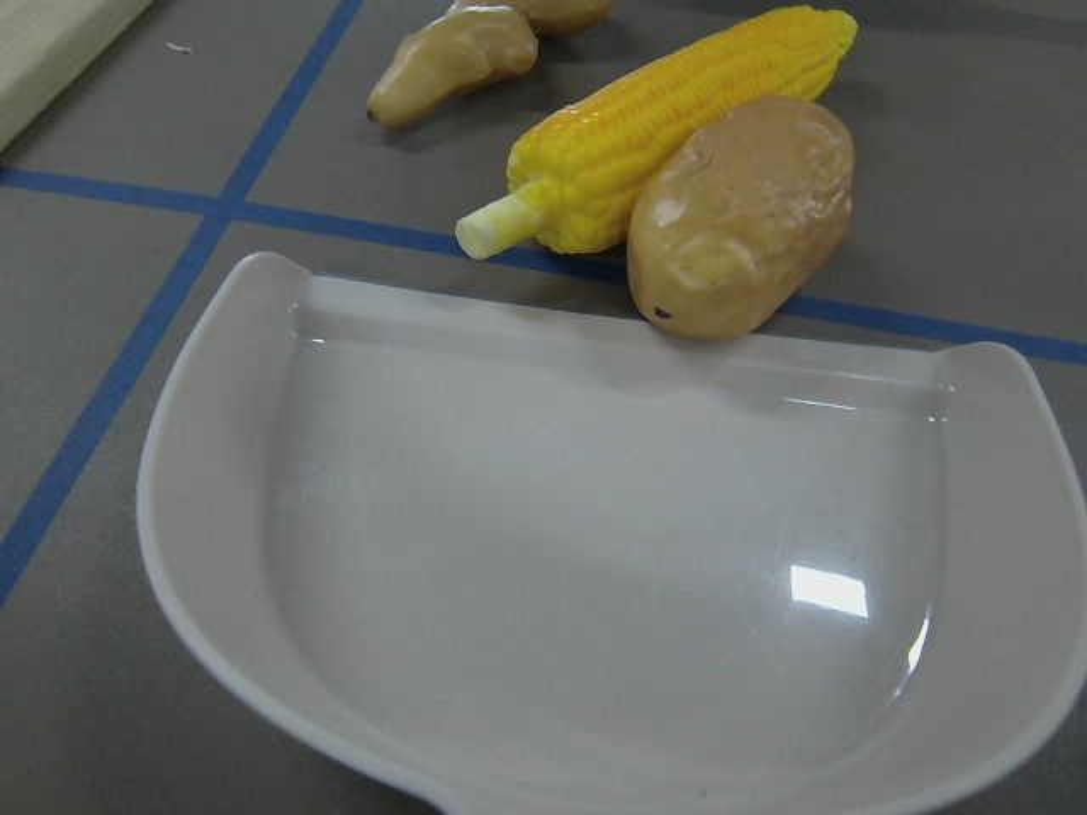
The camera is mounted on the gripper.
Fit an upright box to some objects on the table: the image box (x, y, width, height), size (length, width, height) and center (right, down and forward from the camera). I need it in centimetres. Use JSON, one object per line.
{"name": "brown potato", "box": [627, 97, 227, 241], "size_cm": [7.7, 5.0, 5.5], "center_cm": [6.2, -5.2, 25.2]}

